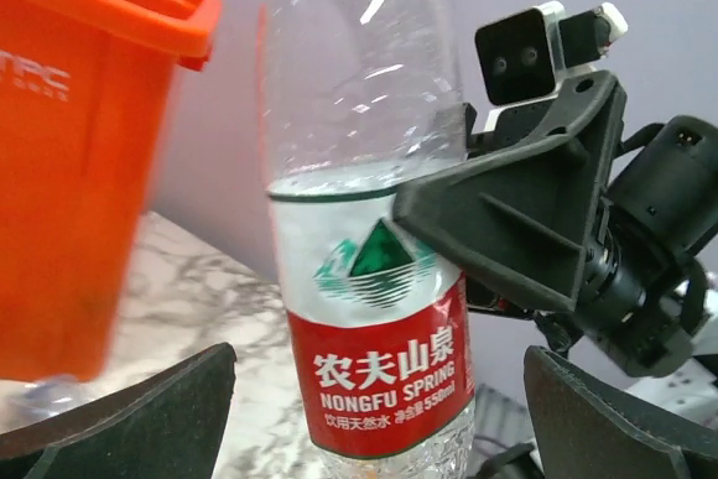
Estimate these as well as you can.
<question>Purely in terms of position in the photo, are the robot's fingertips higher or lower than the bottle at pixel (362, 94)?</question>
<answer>lower</answer>
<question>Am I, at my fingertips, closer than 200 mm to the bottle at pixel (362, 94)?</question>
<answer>yes</answer>
